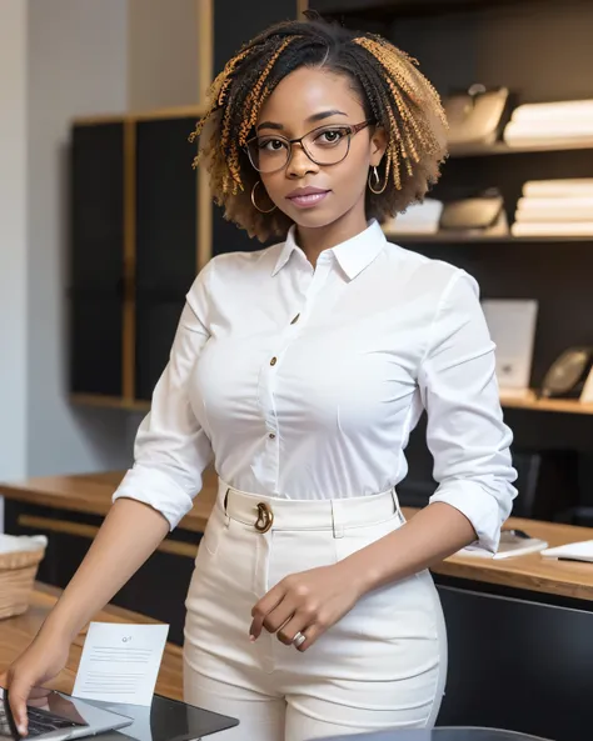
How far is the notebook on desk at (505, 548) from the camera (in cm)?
259.6
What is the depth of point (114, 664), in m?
1.45
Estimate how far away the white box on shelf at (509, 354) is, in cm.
375.6
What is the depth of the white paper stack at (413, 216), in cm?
372.1
